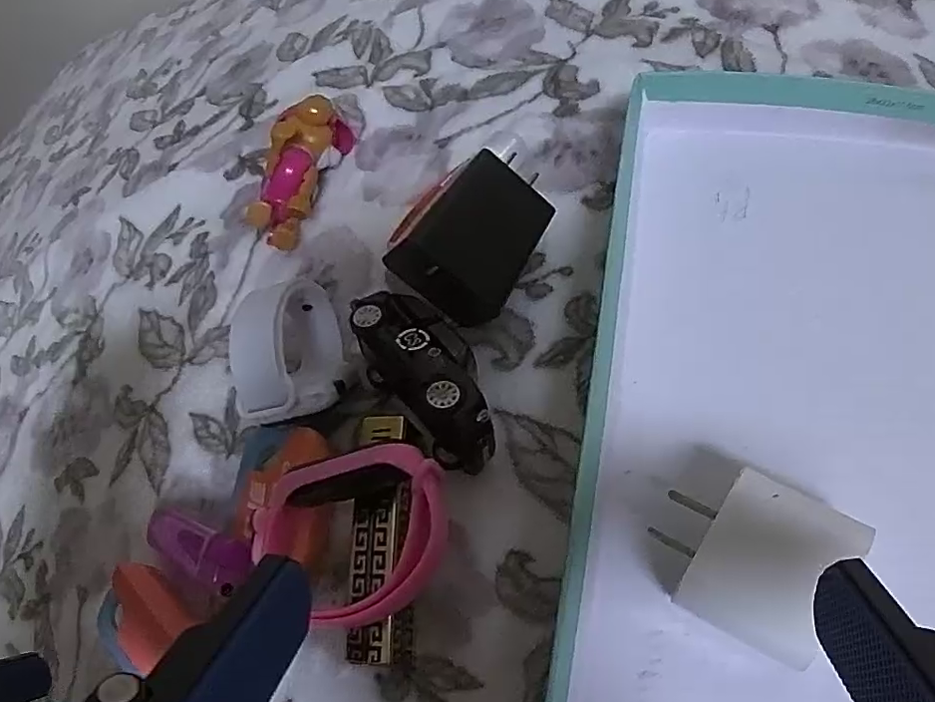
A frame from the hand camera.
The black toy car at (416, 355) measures three centimetres across.
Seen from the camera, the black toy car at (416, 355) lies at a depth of nineteen centimetres.
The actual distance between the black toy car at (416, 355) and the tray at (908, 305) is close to seventeen centimetres.
